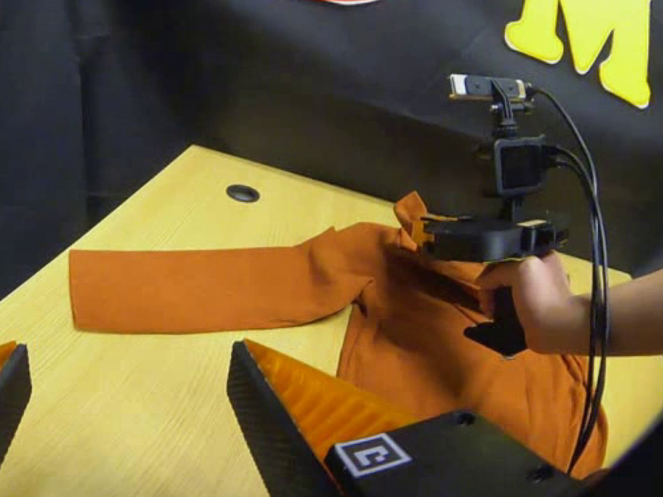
Query: How far away from the viewer does point (355, 428) sit?
Result: 10.9 centimeters
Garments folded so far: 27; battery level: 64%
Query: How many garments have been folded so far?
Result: 27 garments
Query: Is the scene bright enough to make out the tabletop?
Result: Yes, the tabletop is well lit and easy to make out.
Query: How far is point (164, 336) from me, looking through this camera?
Result: 36.1 centimeters
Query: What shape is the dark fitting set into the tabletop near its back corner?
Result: It is round, and looks oval from this angle.
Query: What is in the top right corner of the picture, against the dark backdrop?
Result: It is a big yellow letter M, with part of another yellow shape beside it.
